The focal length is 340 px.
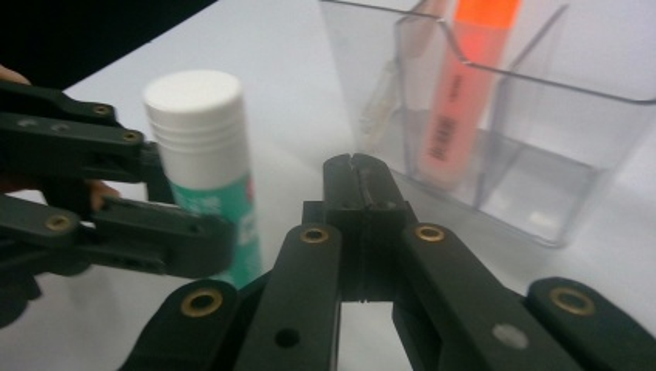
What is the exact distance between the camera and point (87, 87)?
370 mm

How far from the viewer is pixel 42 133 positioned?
0.114 meters

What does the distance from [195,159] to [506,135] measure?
4.42 inches

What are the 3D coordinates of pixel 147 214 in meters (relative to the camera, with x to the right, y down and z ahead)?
(-0.052, 0.008, 0.098)

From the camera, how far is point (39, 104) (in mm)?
128

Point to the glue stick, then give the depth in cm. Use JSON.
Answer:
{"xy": [203, 155], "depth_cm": 9.5}

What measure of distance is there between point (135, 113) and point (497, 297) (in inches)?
13.48

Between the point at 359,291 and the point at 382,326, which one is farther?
the point at 382,326

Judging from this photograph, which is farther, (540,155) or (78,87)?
(78,87)

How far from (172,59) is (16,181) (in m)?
0.280

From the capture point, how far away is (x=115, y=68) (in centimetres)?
38.3

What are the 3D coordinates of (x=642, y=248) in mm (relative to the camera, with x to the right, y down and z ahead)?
(140, 28, 149)

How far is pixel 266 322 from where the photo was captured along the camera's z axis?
2.03 inches

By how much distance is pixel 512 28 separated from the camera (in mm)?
139

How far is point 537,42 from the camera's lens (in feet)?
0.410

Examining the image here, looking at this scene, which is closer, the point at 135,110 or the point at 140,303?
the point at 140,303

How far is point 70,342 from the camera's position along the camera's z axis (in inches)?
7.10

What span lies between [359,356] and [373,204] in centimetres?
9.4
